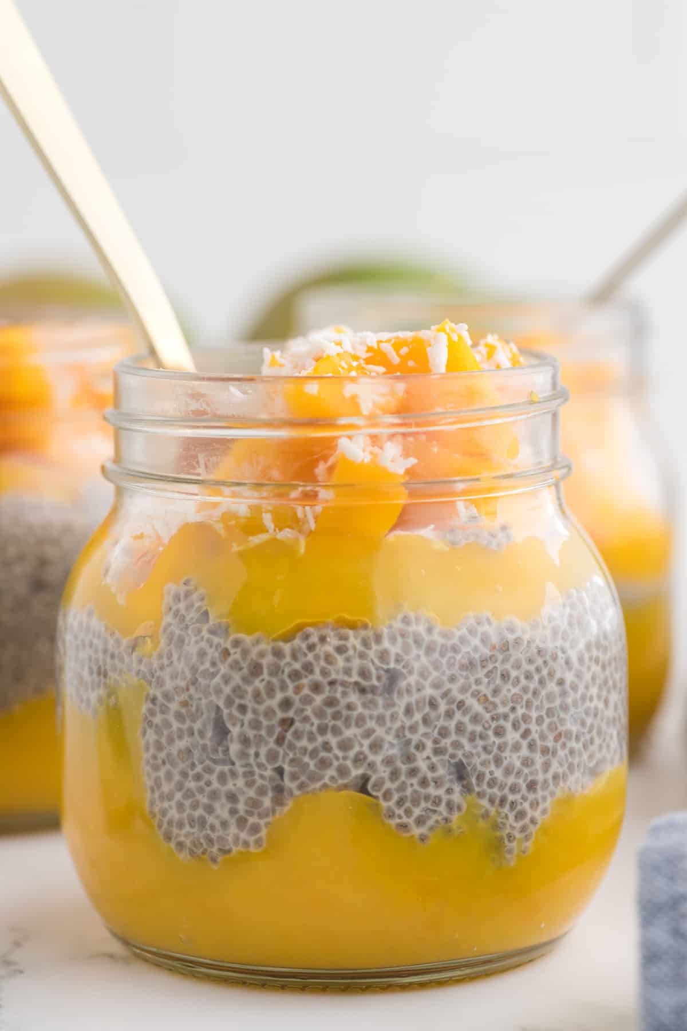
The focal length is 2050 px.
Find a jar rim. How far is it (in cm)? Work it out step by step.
Location: (266, 417)
Edge pixels: (117, 400), (567, 392)
Apparent size = sqrt((567 - 117)^2 + (400 - 392)^2) = 450 px
Actual size: about 6.8 cm
Depth = focal length * actual size / apparent size = 2050 * 6.8 / 450 = 31.0 cm
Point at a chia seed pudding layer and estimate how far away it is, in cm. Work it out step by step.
Location: (363, 713)
Edge pixels: (82, 709), (622, 713)
Apparent size = sqrt((622 - 82)^2 + (713 - 709)^2) = 540 px
Actual size: about 7.8 cm
Depth = focal length * actual size / apparent size = 2050 * 7.8 / 540 = 29.6 cm
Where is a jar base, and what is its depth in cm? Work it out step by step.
Location: (340, 975)
Edge pixels: (123, 944), (559, 938)
Apparent size = sqrt((559 - 123)^2 + (944 - 938)^2) = 436 px
Actual size: about 6.5 cm
Depth = focal length * actual size / apparent size = 2050 * 6.5 / 436 = 30.6 cm
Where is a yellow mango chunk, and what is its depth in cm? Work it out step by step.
Location: (362, 499)
Edge pixels: (318, 535), (393, 471)
Apparent size = sqrt((393 - 318)^2 + (535 - 471)^2) = 99 px
Actual size: about 1.4 cm
Depth = focal length * actual size / apparent size = 2050 * 1.4 / 99 = 29.0 cm
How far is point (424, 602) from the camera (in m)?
0.30
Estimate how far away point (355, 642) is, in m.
0.29
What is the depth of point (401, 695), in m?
0.29
